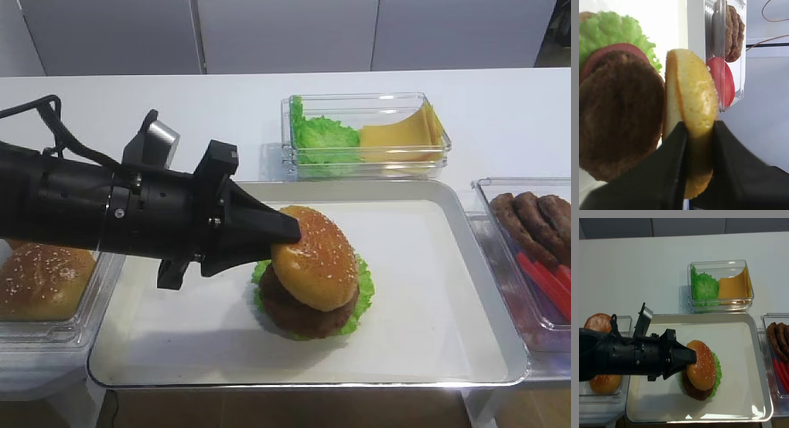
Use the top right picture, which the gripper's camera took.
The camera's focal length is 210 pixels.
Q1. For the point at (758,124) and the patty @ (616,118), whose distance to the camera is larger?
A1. the point at (758,124)

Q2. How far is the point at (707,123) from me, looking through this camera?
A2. 10.5 centimetres

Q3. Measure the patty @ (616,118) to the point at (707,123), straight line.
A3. 6.2 centimetres

